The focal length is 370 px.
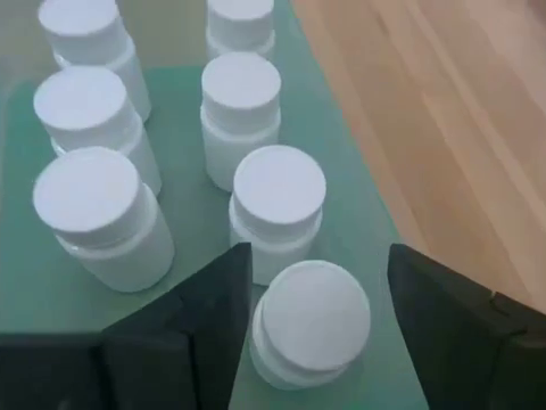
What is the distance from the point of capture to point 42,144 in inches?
8.78

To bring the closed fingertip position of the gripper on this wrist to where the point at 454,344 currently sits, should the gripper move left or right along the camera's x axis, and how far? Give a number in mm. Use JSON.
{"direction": "right", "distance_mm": 22}

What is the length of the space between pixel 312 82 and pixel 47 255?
7.86 inches

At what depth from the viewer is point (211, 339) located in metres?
0.067

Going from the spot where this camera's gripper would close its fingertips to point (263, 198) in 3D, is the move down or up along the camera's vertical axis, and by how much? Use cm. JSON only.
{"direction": "up", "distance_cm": 2.1}

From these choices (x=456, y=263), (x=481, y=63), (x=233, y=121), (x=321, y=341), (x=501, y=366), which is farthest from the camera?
(x=481, y=63)

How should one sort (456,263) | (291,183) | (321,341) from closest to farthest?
(321,341), (291,183), (456,263)

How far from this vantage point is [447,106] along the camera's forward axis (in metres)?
0.269

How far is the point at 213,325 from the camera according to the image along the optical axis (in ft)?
0.225

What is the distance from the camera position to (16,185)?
0.209m

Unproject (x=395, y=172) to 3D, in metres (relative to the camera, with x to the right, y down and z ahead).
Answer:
(0.079, -0.021, 0.236)

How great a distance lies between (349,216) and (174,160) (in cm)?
11.0

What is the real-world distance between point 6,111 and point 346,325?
0.240 metres

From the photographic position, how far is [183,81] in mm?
257

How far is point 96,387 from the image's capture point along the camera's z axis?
1.40 inches

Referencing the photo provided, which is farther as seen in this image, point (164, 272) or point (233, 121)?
point (164, 272)

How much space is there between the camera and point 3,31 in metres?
0.262

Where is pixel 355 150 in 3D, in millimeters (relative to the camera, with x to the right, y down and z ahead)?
(54, -36, 242)

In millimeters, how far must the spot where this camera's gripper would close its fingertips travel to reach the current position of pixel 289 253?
45

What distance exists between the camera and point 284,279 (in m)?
0.120

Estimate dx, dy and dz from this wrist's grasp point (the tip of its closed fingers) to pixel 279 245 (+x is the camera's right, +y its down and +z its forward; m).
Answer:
(-0.012, -0.002, 0.040)

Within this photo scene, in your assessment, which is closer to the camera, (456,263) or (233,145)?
(233,145)

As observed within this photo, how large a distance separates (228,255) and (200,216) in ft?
0.383

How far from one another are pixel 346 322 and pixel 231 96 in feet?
0.345

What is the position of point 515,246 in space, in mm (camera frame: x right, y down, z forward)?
(146, 25, 217)

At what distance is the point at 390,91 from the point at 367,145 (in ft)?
0.187

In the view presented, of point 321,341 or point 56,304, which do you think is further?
point 56,304
